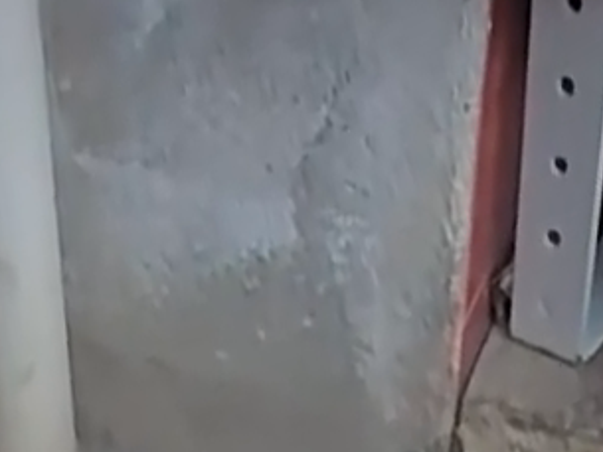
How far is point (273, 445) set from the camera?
665mm

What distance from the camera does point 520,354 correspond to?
0.637m

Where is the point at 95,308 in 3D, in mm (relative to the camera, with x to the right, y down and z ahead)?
(-100, 40, 657)

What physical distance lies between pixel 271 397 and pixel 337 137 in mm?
156

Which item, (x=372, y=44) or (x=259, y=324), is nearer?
(x=372, y=44)

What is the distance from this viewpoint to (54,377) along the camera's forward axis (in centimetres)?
63.9

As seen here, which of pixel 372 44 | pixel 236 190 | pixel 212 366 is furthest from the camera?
pixel 212 366

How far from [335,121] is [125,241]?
0.440 feet

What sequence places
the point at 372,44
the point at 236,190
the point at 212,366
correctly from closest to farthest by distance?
the point at 372,44
the point at 236,190
the point at 212,366

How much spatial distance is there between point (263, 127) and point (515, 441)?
0.606ft

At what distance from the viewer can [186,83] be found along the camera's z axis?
1.847ft

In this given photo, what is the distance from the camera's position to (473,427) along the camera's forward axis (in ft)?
2.005

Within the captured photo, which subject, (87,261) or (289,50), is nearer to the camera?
(289,50)

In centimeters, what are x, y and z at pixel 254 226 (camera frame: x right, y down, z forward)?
(-2.1, 0.0, 59.7)

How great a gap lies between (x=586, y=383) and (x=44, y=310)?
0.824 feet

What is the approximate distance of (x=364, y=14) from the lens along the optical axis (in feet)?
1.703

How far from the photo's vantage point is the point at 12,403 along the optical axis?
644 millimetres

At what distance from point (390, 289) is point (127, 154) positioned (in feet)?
0.429

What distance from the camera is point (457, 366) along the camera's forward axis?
1.979 ft

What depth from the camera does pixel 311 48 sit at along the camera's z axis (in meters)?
0.536

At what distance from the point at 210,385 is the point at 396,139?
0.599 ft

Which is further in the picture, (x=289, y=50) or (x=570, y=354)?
(x=570, y=354)

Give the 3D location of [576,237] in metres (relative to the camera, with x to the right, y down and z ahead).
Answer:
(0.121, 0.005, 0.587)
